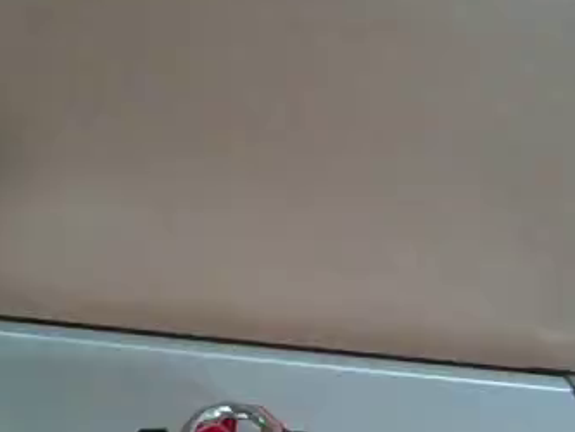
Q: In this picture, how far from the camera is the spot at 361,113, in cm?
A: 19.4 cm.
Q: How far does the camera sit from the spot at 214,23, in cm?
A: About 18.5 cm.
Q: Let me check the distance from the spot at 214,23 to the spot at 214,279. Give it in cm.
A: About 8.1 cm apart.
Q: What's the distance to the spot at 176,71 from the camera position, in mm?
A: That's 191 mm.
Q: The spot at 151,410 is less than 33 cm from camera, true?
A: Yes.
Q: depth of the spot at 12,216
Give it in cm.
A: Close to 21.3 cm.
